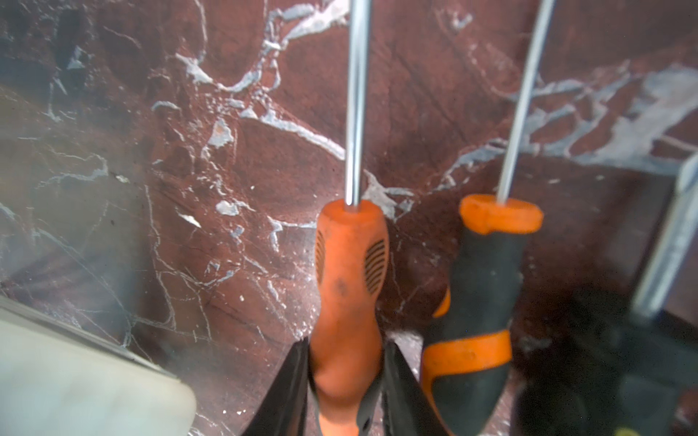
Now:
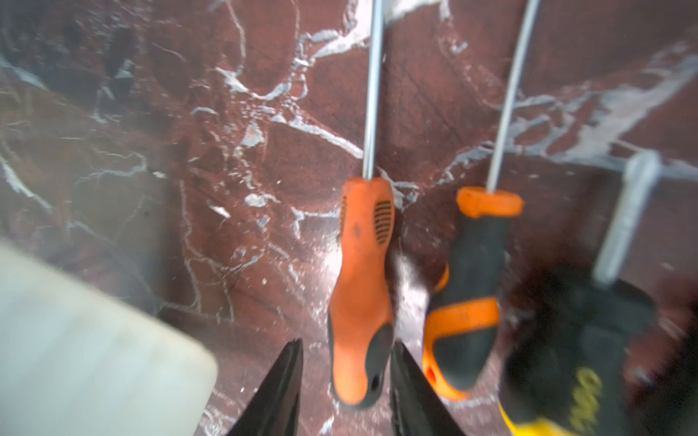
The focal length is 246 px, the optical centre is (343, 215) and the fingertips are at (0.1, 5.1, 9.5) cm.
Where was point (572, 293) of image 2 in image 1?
[606, 331]
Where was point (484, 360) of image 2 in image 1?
[493, 405]
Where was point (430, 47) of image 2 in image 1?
[426, 21]
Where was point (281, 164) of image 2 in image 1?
[255, 167]
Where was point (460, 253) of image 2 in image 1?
[464, 276]
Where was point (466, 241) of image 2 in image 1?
[472, 261]
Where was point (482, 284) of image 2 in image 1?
[491, 315]
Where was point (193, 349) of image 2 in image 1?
[166, 386]
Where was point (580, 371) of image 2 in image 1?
[619, 432]
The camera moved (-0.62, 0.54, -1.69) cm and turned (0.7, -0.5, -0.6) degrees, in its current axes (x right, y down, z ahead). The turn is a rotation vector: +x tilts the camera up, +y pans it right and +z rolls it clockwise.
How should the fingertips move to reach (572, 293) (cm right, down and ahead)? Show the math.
Match in image 1: (606, 331)
Lens distortion: small
With the camera's turn undone = (606, 331) rotated by (-0.7, 0.5, 0.6) degrees = (611, 339)
Shift in y = 339 − 293 = 46 px
Pixels from centre = 339 − 215 = 124 px
Depth = (focal length × move down − pixels from centre × move ahead) ÷ shift = (246 × 0.54 − 124 × (-1.69)) ÷ 46 = (132.84 − (-209.56)) ÷ 46 = 342.4 ÷ 46 = 7.4 cm
Right of the camera ≈ 6.9 cm
Down from the camera ≈ 2.2 cm
From the fingertips = (right, down, depth) − fingertips = (6.9, 2.2, 7.4) − (0.1, 5.1, 9.5) = (6.8, -2.9, -2.1) cm
If I closed now, would that point be between the fingertips? no
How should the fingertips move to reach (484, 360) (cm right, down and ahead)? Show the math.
Match in image 1: (493, 405)
Lens distortion: small
With the camera's turn undone = (493, 405) rotated by (-0.7, 0.5, 0.6) degrees = (495, 412)
Shift in y = 412 − 360 = 52 px
Pixels from centre = 412 − 215 = 197 px
Depth = (focal length × move down − pixels from centre × move ahead) ÷ shift = (246 × 0.54 − 197 × (-1.69)) ÷ 52 = (132.84 − (-332.93)) ÷ 52 = 465.77 ÷ 52 = 9.0 cm
Right of the camera ≈ 5.2 cm
Down from the camera ≈ 5.0 cm
From the fingertips = (right, down, depth) − fingertips = (5.2, 5.0, 9.0) − (0.1, 5.1, 9.5) = (5.1, -0.1, -0.5) cm
If I closed now, would that point be between the fingertips? no
